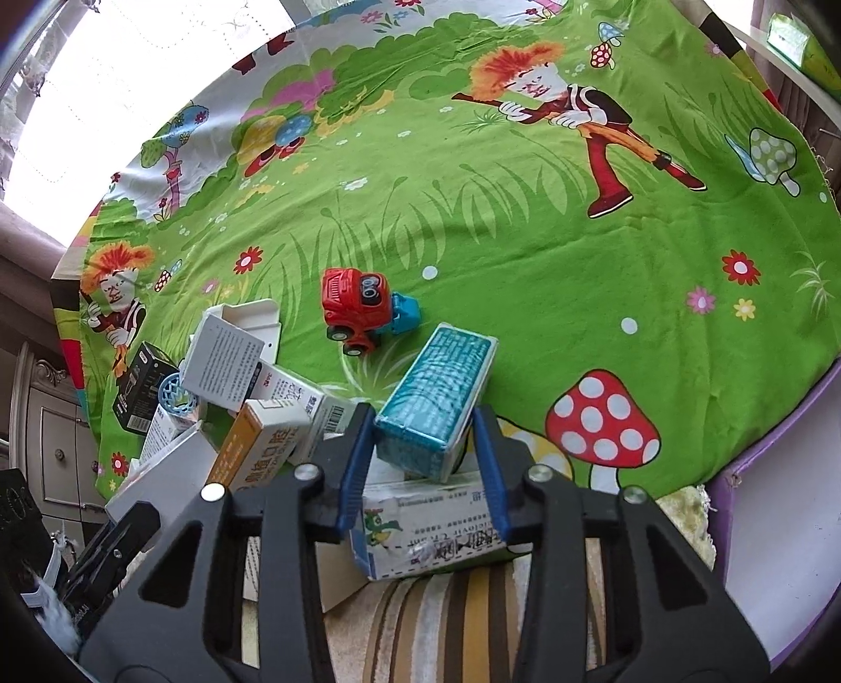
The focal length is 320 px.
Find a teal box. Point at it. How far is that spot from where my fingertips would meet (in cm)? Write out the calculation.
Where the fingertips would meet: pixel (428, 416), depth: about 12.9 cm
Teal box: pixel (421, 423), depth: about 10.8 cm
Ahead = object depth - fingertip depth = 10.8 - 12.9 = -2.1 cm
Right of the fingertips: about -0.2 cm
Down from the fingertips: about -0.4 cm
Straight-line distance = sqrt(ahead^2 + right^2 + down^2) = sqrt((-2.1)^2 + (-0.2)^2 + (-0.4)^2) = 2.1 cm
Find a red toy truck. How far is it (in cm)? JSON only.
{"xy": [360, 307], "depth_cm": 15.3}
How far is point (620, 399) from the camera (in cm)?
14.0
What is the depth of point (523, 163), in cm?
21.4
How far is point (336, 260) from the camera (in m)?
0.23
